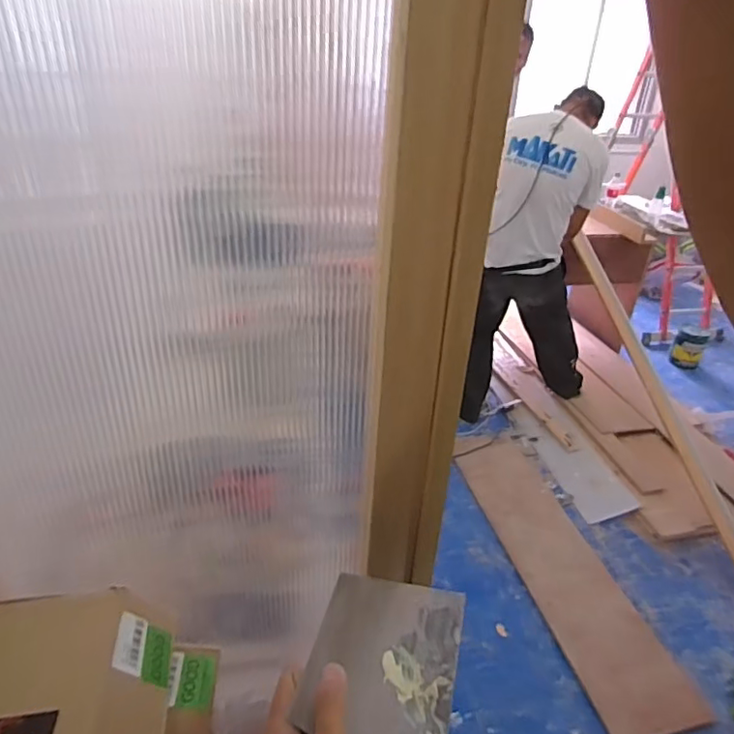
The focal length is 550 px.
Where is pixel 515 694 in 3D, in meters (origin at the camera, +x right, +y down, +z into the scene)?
(0.446, 0.977, 1.704)

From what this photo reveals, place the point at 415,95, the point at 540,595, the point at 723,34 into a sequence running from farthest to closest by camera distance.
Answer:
the point at 540,595, the point at 415,95, the point at 723,34

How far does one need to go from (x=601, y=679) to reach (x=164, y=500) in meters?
1.617

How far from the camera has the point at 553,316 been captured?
2602mm

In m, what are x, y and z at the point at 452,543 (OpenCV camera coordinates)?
(0.322, 0.665, 2.121)

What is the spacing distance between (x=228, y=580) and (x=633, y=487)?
200.3 cm

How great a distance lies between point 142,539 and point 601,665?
1.653 metres

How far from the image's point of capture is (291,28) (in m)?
1.321

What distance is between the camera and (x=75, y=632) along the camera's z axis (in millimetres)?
503

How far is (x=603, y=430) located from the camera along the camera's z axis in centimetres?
262.3

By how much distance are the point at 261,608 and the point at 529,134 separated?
6.478ft

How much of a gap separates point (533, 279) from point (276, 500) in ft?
5.891

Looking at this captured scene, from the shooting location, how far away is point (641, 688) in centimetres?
173.3

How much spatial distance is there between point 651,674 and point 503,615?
1.479 feet

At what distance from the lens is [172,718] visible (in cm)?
52.3

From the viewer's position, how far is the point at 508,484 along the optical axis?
238.8cm

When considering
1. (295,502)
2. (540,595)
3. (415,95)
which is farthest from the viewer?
(540,595)

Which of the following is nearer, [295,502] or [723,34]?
[723,34]

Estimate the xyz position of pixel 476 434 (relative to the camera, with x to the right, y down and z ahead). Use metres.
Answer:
(0.563, 0.344, 2.852)

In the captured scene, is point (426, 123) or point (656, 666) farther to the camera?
point (656, 666)

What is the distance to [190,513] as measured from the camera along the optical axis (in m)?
0.969

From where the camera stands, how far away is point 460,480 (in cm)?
245.5

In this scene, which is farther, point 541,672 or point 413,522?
point 541,672
